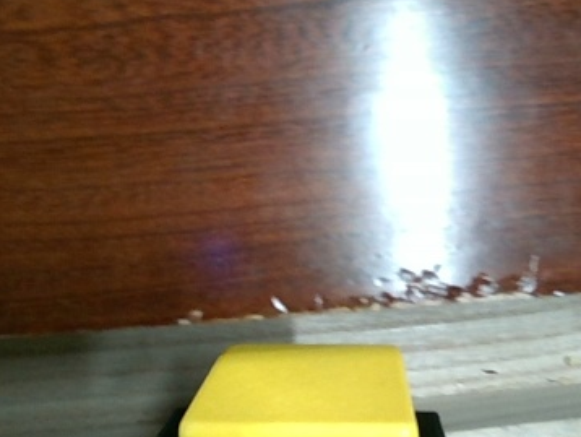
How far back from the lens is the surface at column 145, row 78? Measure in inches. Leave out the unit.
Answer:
6.3
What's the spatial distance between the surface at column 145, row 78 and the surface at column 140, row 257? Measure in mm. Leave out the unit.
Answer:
45
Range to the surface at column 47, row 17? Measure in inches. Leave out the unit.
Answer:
6.3
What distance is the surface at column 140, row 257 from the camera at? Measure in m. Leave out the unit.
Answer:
0.159
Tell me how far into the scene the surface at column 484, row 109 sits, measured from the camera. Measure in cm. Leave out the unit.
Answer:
16.7
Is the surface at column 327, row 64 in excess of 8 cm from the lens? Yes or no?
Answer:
yes
